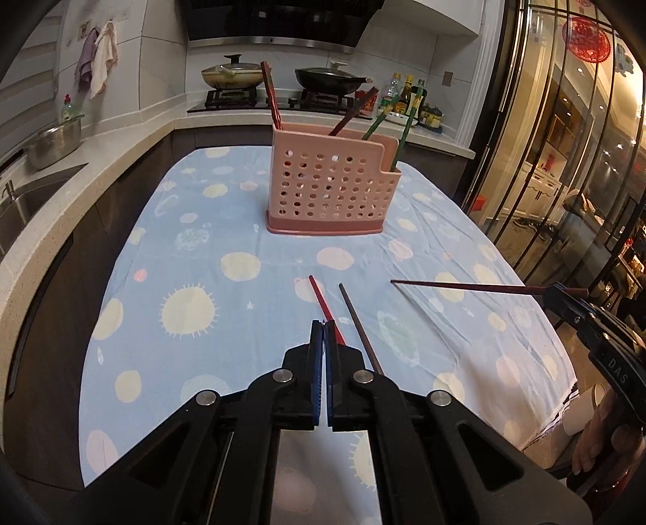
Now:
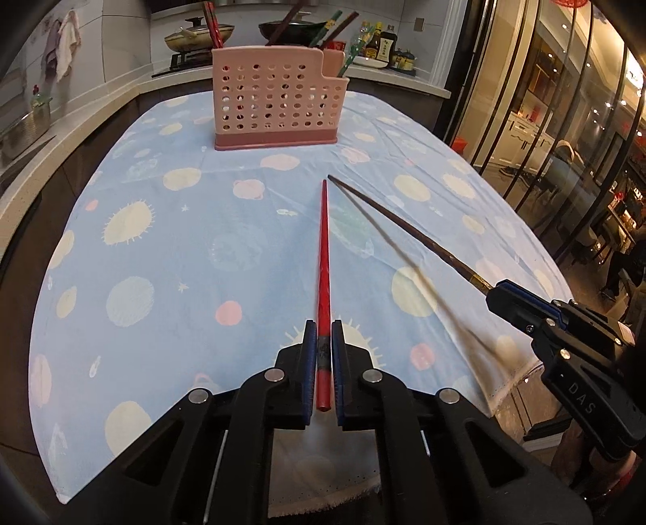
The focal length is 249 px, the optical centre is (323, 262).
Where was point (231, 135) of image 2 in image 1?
[286, 220]
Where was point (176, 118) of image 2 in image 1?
[219, 175]
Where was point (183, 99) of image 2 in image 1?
[224, 152]
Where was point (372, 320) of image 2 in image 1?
hidden
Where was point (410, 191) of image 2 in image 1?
[448, 291]
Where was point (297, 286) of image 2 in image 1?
hidden
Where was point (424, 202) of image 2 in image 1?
[459, 303]
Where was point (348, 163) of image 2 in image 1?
[395, 261]
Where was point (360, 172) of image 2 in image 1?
[406, 272]
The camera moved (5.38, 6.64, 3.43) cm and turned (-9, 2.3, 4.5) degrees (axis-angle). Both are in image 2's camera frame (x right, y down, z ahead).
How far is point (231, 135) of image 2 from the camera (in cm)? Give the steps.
Match in image 1: (286, 220)
Lens distortion: too large to triangulate
Depth ≈ 29.0 cm
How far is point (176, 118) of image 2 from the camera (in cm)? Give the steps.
Match in image 1: (219, 175)
Lens distortion: too large to triangulate
Depth ≈ 37.4 cm
